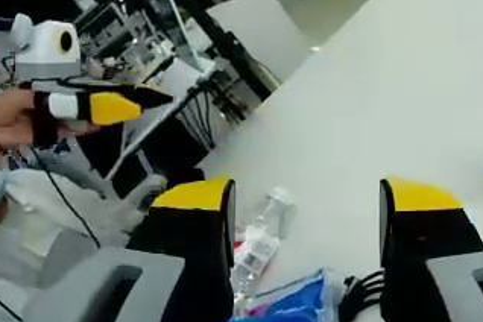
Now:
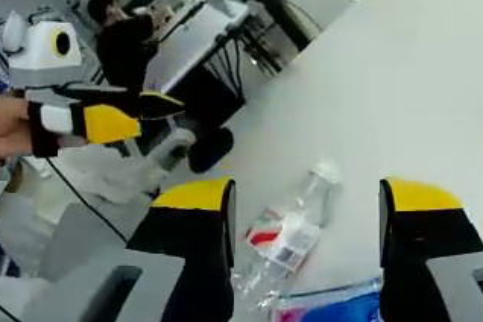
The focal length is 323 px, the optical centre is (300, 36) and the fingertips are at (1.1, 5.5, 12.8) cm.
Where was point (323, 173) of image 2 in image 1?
[279, 196]
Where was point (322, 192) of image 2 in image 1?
[279, 211]
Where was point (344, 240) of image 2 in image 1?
[300, 250]
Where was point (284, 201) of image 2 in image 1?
[249, 218]
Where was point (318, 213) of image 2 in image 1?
[276, 228]
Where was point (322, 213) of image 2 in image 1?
[280, 228]
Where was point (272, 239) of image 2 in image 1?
[238, 246]
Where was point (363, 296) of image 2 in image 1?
[310, 285]
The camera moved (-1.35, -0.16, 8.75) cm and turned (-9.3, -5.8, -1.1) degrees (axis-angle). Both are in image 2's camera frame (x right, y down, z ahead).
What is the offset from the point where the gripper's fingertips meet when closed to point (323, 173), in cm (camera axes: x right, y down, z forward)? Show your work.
Same point in image 1: (279, 196)
Lens distortion: too large to triangulate
Depth ≈ 29.5 cm
Right of the camera ≈ 2.3 cm
Down from the camera ≈ 13.4 cm
From the fingertips = (right, down, depth) − fingertips = (2.3, 13.4, 29.5) − (1.1, 5.5, 12.8) = (1.2, 7.9, 16.7) cm
Between the fingers? no
